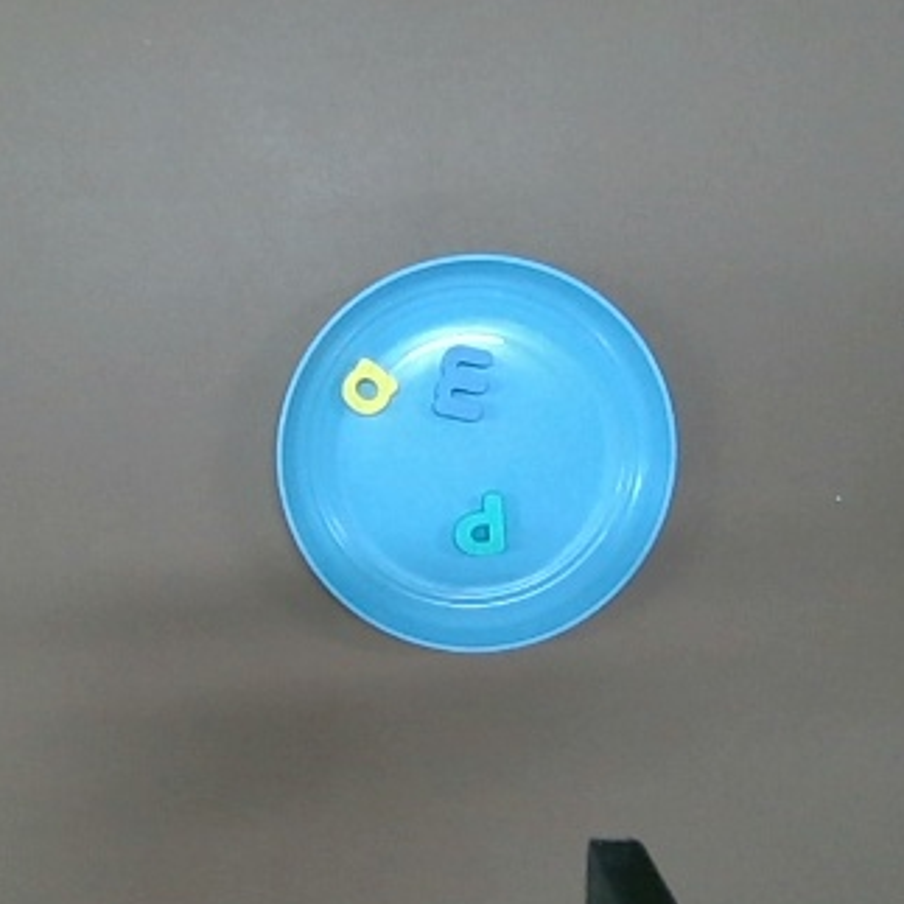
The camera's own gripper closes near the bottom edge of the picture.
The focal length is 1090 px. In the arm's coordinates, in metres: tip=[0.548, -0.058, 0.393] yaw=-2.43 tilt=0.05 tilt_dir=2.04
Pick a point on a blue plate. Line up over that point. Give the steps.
Blue plate: at (477, 454)
Where the gripper would land: (327, 475)
Gap right in the image ~ 0.076 m
Gap up in the image ~ 0.007 m
Image right, in the arm's axes = (cos(yaw), sin(yaw)) = (cos(-2.43), sin(-2.43)) = (-0.757, -0.653)
Image up, in the arm's axes = (-sin(yaw), cos(yaw)) = (0.653, -0.757)
Move = gap right * image right + gap up * image up = 0.076 * (-0.757, -0.653) + 0.007 * (0.653, -0.757) = (-0.053, -0.055) m
Target = tip + move = (0.548, -0.058) + (-0.053, -0.055) = (0.495, -0.113) m
Length of the move = sqrt((-0.053)**2 + (-0.055)**2) = 0.076 m
Lined up already (within 0.02 m)? 0.076 >= 0.02, so no
